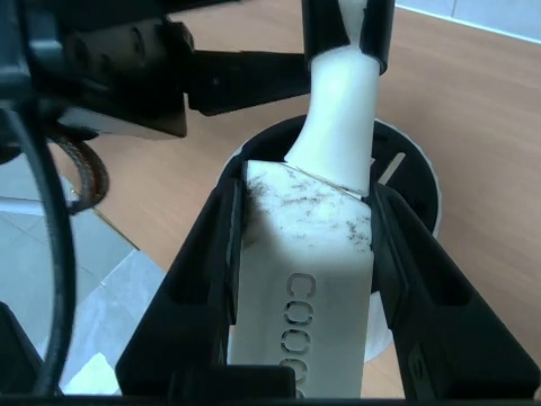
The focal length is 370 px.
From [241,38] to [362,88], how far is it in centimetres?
60.9

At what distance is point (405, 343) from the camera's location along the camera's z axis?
88 mm

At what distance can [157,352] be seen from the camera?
0.069 meters

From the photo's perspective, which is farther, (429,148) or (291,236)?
(429,148)

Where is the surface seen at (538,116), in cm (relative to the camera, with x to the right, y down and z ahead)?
(32.9, -10.6, 44.5)

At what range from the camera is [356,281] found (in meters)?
0.115

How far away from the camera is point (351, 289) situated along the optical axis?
115 mm

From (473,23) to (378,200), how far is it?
1.908ft

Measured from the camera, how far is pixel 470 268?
0.369 meters

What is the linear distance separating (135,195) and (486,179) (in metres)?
0.447

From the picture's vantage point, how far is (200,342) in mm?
70

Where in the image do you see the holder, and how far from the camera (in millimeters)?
(414,179), 229 millimeters

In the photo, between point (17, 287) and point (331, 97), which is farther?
point (17, 287)

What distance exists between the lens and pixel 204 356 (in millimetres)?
68

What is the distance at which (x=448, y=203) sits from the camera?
1.351ft

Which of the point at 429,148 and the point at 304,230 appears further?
the point at 429,148

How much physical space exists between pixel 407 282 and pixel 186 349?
5.2 centimetres

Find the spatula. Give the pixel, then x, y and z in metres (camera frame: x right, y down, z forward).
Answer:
(312, 281), at (0.013, 0.024, 0.115)

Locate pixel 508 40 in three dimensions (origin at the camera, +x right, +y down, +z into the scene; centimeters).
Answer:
(34.6, -23.7, 52.5)
